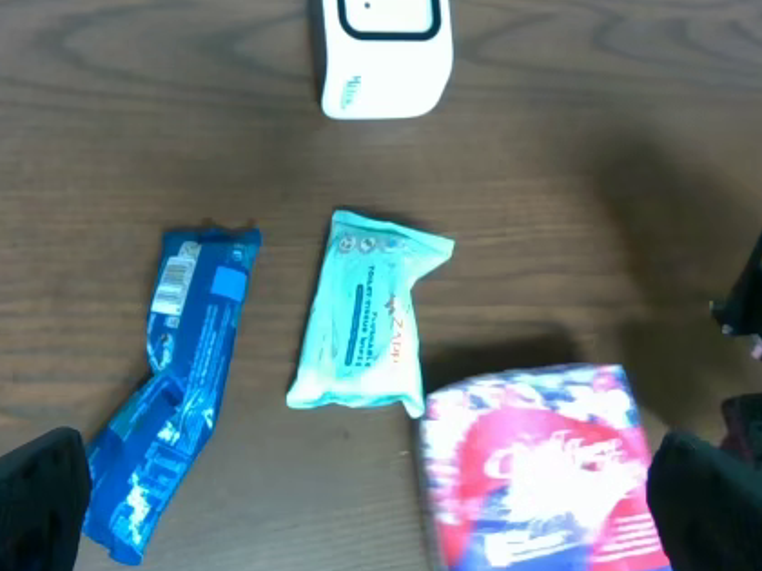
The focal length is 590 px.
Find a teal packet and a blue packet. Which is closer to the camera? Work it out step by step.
Teal packet: pixel (358, 368), depth ~ 34.2 cm
Blue packet: pixel (153, 437), depth ~ 30.8 cm
Compare the depths: 30.8 < 34.2
Answer: blue packet
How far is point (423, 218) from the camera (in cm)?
42.4
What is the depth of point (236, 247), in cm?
35.7
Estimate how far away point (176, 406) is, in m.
0.316
